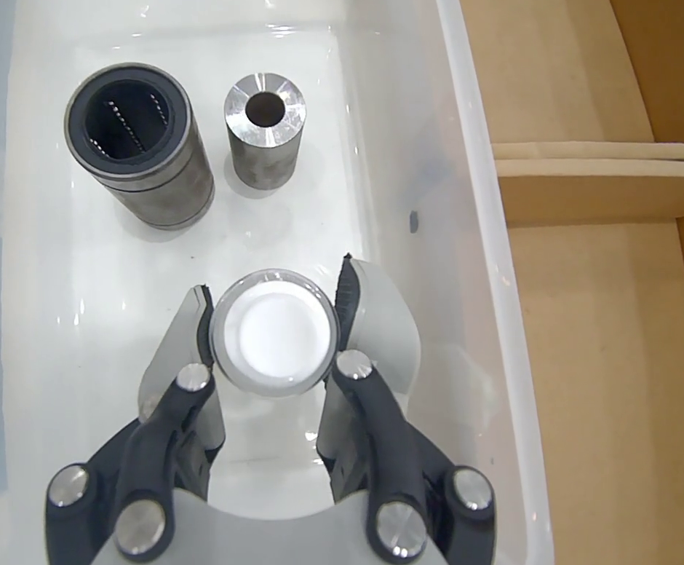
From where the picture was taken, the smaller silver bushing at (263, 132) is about 15.6 cm away.
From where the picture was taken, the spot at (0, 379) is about 14.7 cm away.
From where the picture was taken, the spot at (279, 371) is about 9.6 cm away.
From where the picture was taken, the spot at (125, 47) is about 19.7 cm away.
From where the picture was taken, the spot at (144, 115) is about 14.9 cm away.
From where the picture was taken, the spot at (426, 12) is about 13.6 cm away.
